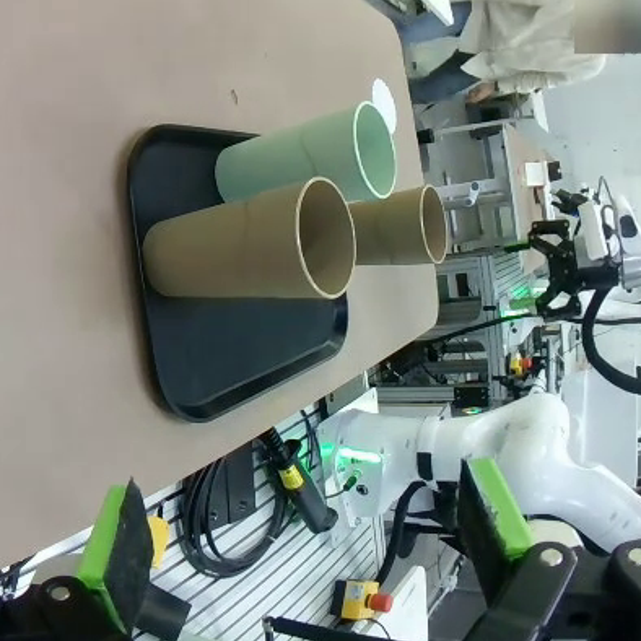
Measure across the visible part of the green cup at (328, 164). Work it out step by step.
True size ≈ 17.1 cm
Opposite edges: (223, 199), (393, 144)
Size in the image = √((393 - 223)² + (199 - 144)²) = 179 px
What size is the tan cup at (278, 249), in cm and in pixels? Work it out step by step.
True size ≈ 16.8 cm
Opposite edges: (152, 284), (353, 230)
Size in the image = √((353 - 152)² + (284 - 230)²) = 208 px
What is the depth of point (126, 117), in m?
0.477
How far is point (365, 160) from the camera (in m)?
0.553
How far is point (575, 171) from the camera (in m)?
5.014
